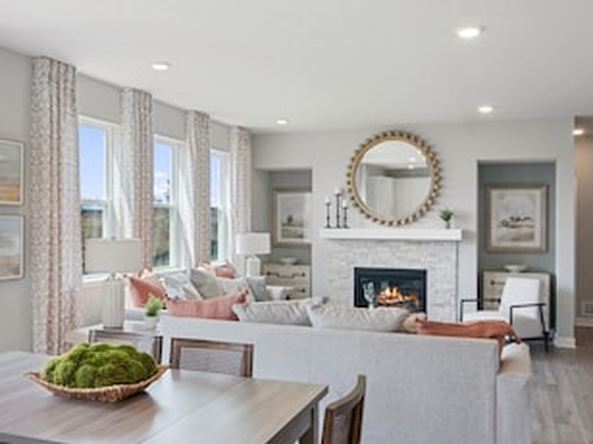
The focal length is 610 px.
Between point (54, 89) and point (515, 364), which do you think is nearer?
point (515, 364)

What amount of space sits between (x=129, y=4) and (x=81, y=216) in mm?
2334

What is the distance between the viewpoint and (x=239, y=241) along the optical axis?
7.50 m

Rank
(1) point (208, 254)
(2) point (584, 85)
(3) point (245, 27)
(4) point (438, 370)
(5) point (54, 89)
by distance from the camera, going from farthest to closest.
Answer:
(1) point (208, 254), (2) point (584, 85), (5) point (54, 89), (3) point (245, 27), (4) point (438, 370)

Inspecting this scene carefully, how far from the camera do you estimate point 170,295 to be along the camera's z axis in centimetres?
549

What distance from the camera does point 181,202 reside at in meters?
6.94

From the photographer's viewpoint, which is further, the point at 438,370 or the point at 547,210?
the point at 547,210

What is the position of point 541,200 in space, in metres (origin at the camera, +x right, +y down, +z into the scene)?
(3.11, -0.27, 7.86)

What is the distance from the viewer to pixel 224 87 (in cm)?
583

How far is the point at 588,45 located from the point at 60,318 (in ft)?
14.7

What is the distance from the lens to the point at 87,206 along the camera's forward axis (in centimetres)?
549

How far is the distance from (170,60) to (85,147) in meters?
1.32

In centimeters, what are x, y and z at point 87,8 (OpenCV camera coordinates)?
(-127, -129, 366)

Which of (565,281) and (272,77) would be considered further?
(565,281)

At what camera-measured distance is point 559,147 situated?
24.1ft

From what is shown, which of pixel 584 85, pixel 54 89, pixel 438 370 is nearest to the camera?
pixel 438 370

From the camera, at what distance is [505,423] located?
3.15 m

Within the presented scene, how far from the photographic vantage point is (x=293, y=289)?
26.7 ft

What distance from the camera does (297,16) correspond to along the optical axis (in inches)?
150

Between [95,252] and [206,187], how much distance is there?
2.60 metres

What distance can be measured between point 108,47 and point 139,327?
84.7 inches

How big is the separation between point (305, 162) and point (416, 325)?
525cm

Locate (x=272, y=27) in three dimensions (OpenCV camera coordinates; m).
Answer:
(-0.16, -1.29, 4.05)
